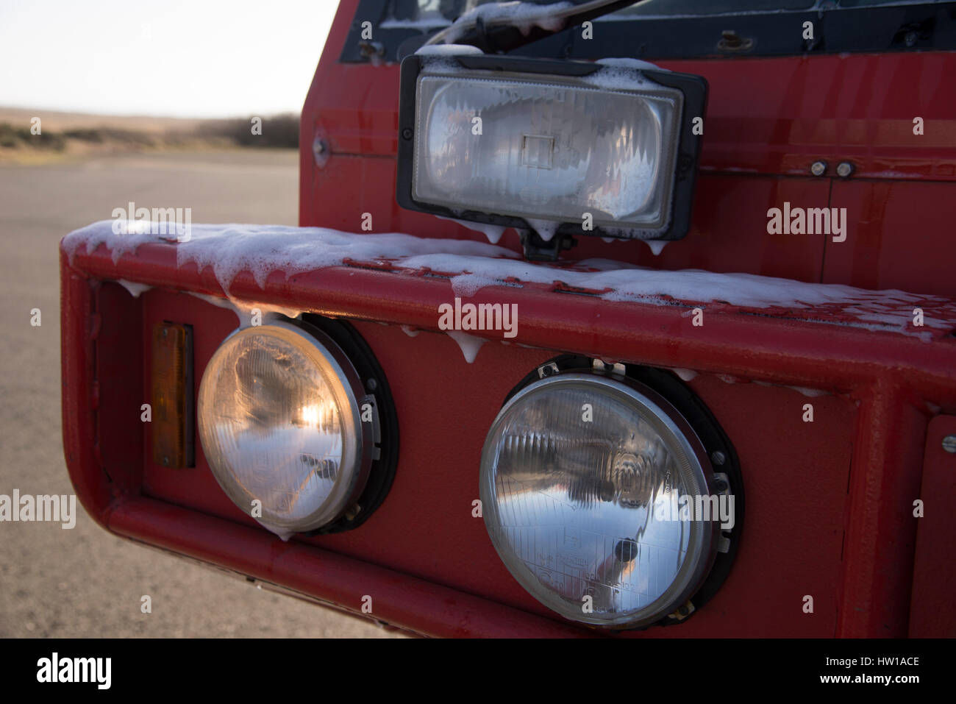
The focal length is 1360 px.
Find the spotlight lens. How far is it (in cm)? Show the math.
Position in the image: (598, 500)
Endpoints: (534, 384), (659, 619)
Apparent size = √((659 − 534)² + (619 − 384)²) = 266 px
Actual size ≈ 17.4 cm
Depth = focal length × actual size ÷ apparent size = 1360 × 17.4 ÷ 266 = 89.0 cm
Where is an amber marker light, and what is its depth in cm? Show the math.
Position in the image: (173, 395)
Endpoints: (171, 322), (173, 466)
Apparent size = √((173 − 171)² + (466 − 322)²) = 144 px
Actual size ≈ 12.0 cm
Depth = focal length × actual size ÷ apparent size = 1360 × 12.0 ÷ 144 = 113.3 cm
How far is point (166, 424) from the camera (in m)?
1.146
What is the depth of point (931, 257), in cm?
92.5
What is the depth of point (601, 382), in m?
0.878
